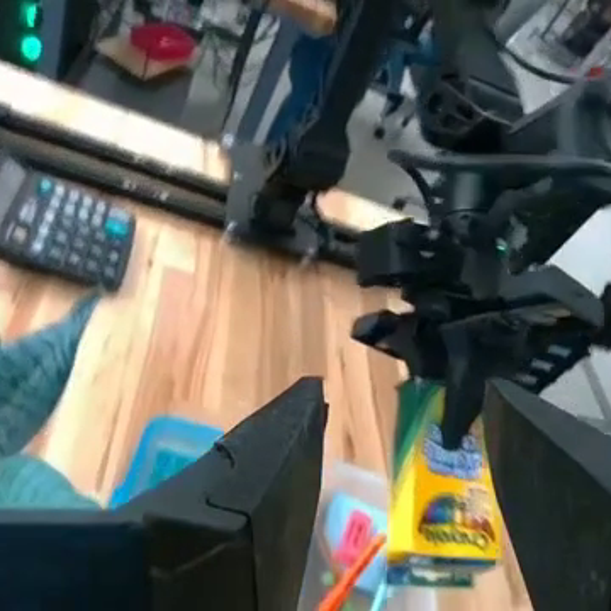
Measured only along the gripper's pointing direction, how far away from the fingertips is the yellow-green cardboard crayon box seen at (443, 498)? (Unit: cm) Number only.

19.2

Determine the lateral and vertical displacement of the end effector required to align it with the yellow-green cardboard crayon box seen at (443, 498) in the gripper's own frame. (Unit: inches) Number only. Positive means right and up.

[1.6, -7.0]

